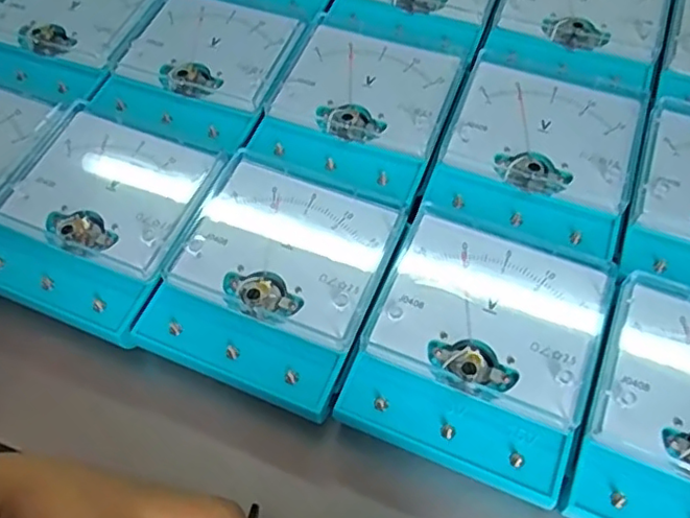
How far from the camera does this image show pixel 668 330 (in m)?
0.29

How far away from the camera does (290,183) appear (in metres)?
0.33

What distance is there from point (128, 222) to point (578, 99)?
255mm

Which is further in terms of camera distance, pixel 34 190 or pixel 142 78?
pixel 142 78

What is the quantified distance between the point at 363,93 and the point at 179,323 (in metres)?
0.17

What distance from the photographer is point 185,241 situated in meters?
0.31

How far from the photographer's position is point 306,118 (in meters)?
0.36

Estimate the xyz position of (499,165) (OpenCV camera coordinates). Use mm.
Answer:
(82, -50, 338)

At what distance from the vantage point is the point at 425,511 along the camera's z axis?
285 millimetres

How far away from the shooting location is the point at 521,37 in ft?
1.28

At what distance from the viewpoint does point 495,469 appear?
0.27 metres

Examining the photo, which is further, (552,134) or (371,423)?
(552,134)

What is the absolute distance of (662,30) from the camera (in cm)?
38.0

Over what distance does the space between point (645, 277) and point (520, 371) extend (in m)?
0.08

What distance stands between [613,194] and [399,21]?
0.17 m

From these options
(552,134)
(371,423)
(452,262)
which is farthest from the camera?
(552,134)

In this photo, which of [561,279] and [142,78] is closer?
[561,279]

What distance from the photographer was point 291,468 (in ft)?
0.99

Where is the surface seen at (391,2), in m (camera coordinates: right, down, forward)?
(0.030, -0.165, 0.408)

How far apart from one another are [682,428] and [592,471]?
43 mm

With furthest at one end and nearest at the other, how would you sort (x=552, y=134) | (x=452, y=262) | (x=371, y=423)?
(x=552, y=134) → (x=452, y=262) → (x=371, y=423)

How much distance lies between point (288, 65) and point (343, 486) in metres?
0.24

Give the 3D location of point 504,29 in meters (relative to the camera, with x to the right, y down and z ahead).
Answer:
(0.098, -0.141, 0.392)
